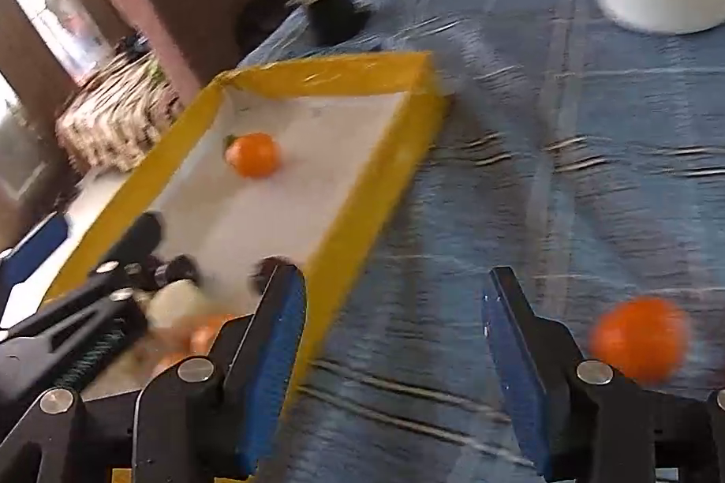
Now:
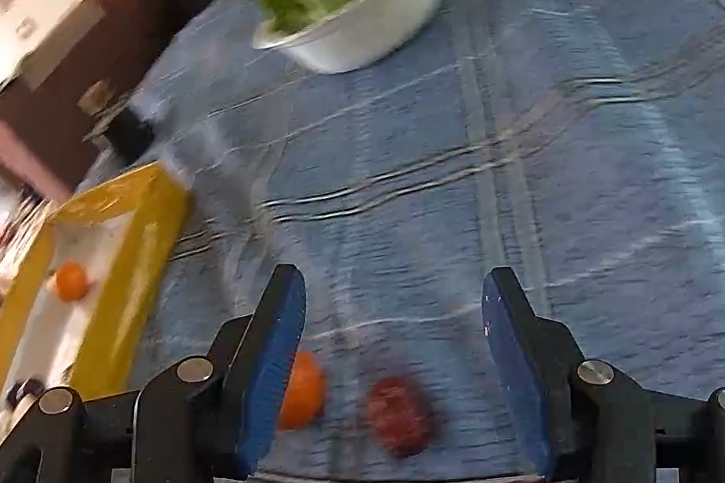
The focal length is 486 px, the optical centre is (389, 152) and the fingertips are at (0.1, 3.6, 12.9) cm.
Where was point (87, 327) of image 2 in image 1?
[336, 218]
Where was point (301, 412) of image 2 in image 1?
[653, 362]
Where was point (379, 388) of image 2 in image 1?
out of view
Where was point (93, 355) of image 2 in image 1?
[337, 255]
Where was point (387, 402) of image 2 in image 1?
out of view
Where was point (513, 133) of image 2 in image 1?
out of view
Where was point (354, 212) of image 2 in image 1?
[689, 175]
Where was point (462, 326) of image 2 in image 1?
out of view
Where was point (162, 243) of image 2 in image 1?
[418, 144]
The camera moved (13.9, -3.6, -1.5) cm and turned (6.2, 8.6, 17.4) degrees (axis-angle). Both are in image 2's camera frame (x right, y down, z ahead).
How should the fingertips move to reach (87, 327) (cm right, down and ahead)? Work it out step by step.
Same point in image 1: (336, 218)
Lens distortion: too large to triangulate
Depth ≈ 24.1 cm
Right of the camera ≈ -18.4 cm
Down from the camera ≈ 10.7 cm
Offset = (right, down, depth) - fingertips = (-18.4, 10.7, 24.1) - (0.1, 3.6, 12.9) = (-18.5, 7.1, 11.2) cm
If I closed now, would that point be between the fingertips? no
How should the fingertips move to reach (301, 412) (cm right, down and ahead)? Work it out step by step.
Same point in image 1: (653, 362)
Lens distortion: too large to triangulate
Depth ≈ 16.7 cm
Right of the camera ≈ -3.4 cm
Down from the camera ≈ 10.1 cm
Offset = (right, down, depth) - fingertips = (-3.4, 10.1, 16.7) - (0.1, 3.6, 12.9) = (-3.5, 6.5, 3.8) cm
If I closed now, would that point be between the fingertips? no
